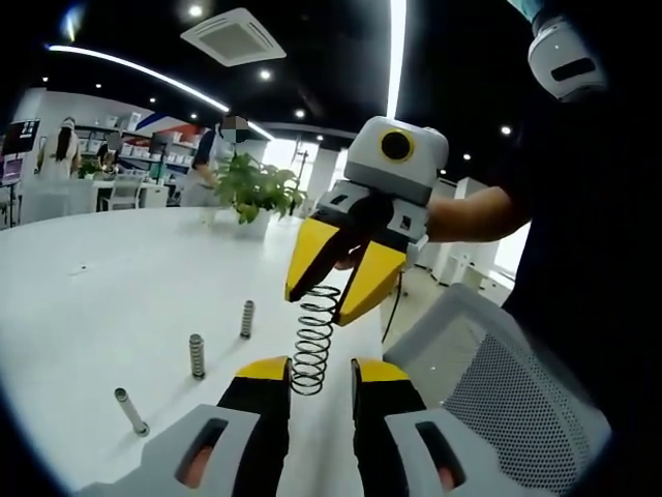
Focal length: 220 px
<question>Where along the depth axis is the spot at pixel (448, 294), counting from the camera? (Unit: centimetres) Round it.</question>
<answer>29cm.</answer>
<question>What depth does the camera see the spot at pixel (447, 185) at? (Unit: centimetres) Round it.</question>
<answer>489cm.</answer>
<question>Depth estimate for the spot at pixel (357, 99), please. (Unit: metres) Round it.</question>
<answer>3.09m.</answer>
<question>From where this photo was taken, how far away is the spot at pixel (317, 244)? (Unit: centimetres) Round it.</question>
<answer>10cm.</answer>
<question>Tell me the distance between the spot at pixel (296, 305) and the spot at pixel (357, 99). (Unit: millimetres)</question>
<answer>3956mm.</answer>
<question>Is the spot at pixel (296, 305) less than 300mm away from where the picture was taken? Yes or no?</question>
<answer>No.</answer>
